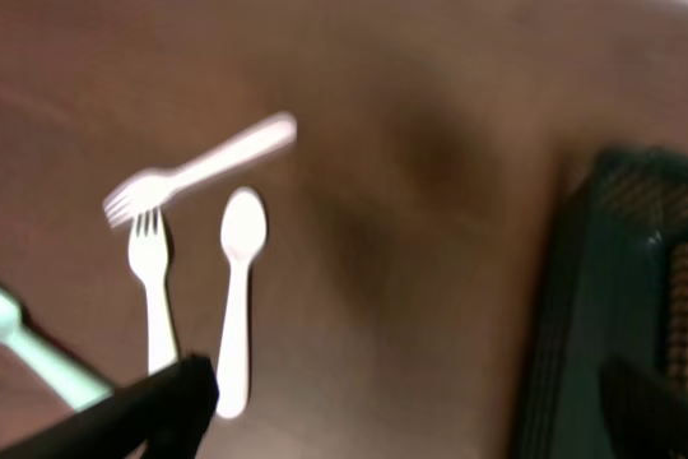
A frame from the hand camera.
Input: On which side, left or right, of the fingers is the white plastic fork located at (147, 240)?
Output: left
Input: On which side, left or right, of the fingers is the white utensil located at (245, 221)?
Output: left
Input: On which side, left or right, of the fingers is the white spoon handle located at (235, 355)?
Output: left
Input: How far must I push the gripper forward so the fingertips line up with the white plastic fork located at (147, 240)?
Output: about 204 millimeters
Input: Robot self-check: advance 80 millimeters in gripper direction; still short of the white spoon handle located at (235, 355)?
Output: yes
Input: Distance the end effector must still advance to draw even with the white utensil located at (245, 221)?
Output: about 224 millimeters
